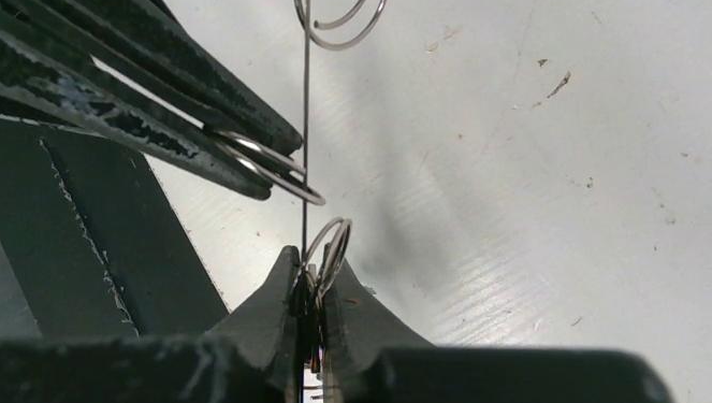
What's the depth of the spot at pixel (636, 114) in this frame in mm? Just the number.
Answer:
256
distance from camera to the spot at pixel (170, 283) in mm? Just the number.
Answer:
286
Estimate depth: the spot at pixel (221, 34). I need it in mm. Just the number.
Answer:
294
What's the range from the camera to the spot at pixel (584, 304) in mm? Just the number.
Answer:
252
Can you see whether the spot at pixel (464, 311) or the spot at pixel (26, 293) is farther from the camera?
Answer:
spot at pixel (26, 293)
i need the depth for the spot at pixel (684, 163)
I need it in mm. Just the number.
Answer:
251
